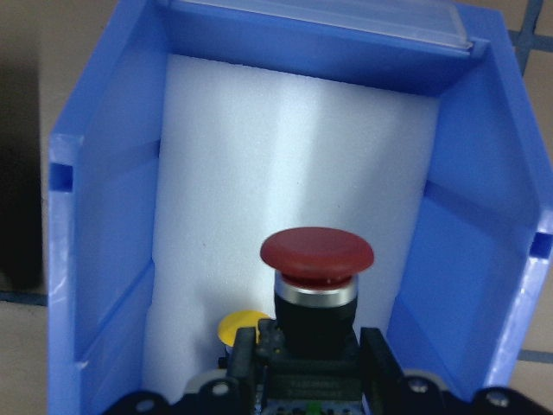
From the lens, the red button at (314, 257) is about 138 millimetres away.
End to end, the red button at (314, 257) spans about 40 millimetres.
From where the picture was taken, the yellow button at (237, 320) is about 272 millimetres away.
